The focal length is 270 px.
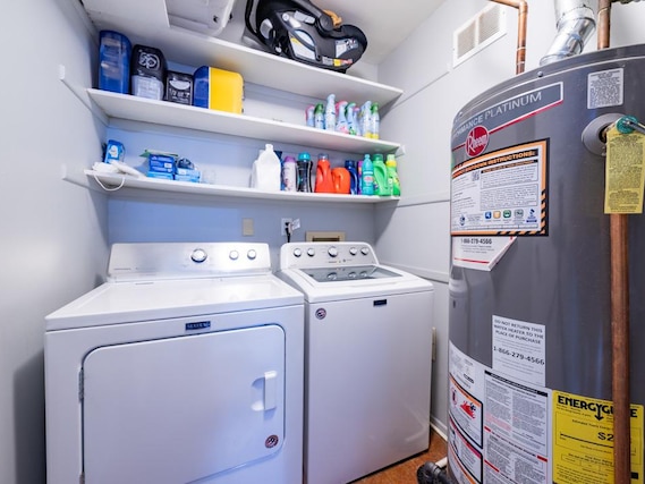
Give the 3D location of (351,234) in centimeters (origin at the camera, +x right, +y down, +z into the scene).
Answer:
(27, -7, 237)

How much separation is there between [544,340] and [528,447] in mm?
252

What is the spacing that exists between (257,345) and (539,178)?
3.57ft

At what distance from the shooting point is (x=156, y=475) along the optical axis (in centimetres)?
103

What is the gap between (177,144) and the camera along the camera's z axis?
1.84 metres

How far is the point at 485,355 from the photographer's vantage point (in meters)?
0.69

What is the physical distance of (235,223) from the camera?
2.00m

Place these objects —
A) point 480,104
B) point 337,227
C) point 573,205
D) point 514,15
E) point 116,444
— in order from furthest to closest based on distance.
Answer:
point 337,227 → point 514,15 → point 116,444 → point 480,104 → point 573,205

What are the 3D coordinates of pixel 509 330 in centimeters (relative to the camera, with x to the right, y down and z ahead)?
(45, 21, 64)

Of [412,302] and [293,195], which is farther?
[293,195]

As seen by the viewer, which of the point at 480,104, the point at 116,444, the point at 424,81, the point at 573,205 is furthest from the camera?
the point at 424,81

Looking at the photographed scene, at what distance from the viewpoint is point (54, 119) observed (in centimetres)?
113

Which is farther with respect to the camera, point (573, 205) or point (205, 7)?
point (205, 7)

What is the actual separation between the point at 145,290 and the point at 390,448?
147cm

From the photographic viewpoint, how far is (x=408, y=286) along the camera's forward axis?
4.78 ft

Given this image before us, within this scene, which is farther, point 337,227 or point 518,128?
point 337,227

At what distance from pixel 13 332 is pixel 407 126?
226 cm

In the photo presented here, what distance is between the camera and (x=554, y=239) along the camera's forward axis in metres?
0.56

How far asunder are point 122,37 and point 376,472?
2.64 metres

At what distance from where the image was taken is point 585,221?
530 millimetres

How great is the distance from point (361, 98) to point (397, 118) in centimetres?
33

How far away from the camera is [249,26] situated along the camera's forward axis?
69.1 inches

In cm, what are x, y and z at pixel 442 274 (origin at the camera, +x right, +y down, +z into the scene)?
(76, 21, 167)
